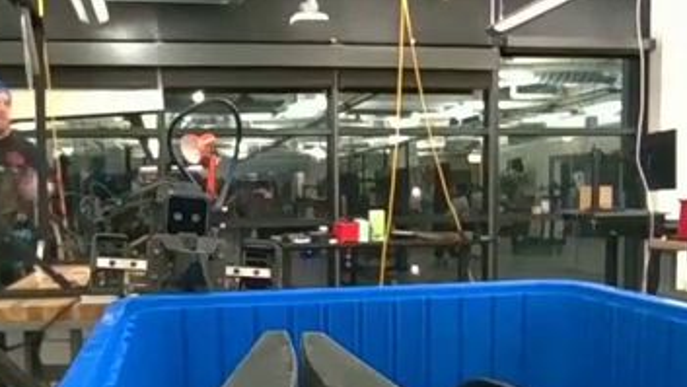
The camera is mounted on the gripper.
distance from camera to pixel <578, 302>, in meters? 0.619 m
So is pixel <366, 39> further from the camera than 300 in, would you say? no
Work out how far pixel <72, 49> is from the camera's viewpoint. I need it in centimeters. 434.6 cm
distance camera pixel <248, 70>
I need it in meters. 4.629 m
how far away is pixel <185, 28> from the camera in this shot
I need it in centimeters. 453.6 cm
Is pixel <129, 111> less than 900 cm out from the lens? yes
